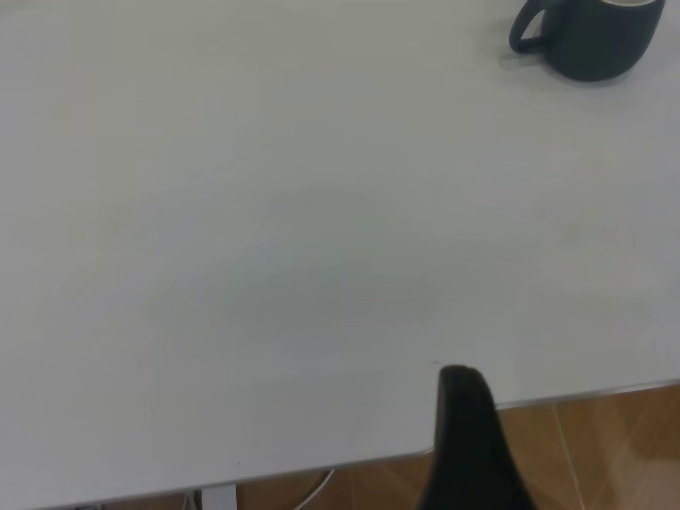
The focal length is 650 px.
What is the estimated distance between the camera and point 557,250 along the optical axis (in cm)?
50.3

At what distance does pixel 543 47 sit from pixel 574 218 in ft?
0.54

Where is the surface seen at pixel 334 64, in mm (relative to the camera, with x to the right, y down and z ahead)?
(-12, -179, 587)

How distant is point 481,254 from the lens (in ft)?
1.65

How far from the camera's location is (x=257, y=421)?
0.45m

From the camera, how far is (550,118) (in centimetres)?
55.8

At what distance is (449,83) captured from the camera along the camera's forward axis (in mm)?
576

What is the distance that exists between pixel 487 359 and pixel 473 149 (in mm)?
182

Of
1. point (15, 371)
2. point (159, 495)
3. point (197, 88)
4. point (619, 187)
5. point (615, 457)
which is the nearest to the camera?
point (159, 495)

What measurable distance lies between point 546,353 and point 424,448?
0.368 ft

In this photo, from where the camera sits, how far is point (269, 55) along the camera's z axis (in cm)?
59.3

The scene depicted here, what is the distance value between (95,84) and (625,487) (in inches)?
43.05

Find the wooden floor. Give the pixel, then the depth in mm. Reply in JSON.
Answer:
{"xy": [606, 446], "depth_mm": 1208}

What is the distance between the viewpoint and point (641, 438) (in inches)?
47.83

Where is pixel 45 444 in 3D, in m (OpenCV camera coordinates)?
(-0.206, 0.124, 0.448)

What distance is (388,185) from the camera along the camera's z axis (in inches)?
20.92

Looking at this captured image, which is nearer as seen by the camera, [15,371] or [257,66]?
[15,371]

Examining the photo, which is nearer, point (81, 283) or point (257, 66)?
point (81, 283)
